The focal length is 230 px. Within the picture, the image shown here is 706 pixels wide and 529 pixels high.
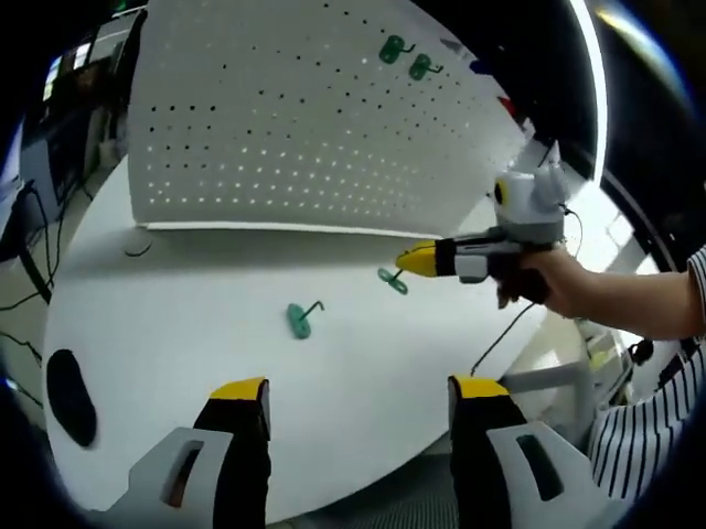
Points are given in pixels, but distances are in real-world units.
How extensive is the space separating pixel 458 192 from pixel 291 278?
40.7 centimetres

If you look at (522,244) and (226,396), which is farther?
(522,244)

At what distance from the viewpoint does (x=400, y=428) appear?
225 millimetres

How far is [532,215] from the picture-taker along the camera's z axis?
0.16m

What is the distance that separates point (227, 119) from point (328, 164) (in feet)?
0.52

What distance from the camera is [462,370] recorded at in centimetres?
32.2

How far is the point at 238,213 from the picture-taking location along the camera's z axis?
31.1 cm

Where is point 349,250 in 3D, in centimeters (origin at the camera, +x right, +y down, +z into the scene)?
(-1.2, -3.3, 40.5)

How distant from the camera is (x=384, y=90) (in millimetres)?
245

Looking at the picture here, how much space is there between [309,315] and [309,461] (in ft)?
0.57

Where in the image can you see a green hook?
(391, 280)

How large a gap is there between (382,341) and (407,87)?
1.167 ft

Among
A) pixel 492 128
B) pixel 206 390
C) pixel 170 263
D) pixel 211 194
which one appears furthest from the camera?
pixel 492 128

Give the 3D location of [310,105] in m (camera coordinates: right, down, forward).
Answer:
(-0.056, -0.201, 0.231)

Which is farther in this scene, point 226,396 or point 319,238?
point 319,238

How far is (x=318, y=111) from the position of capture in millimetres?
242

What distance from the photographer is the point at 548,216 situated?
154 mm

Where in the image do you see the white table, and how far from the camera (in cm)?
[332, 375], 24.3 cm

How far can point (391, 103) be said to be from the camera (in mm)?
263
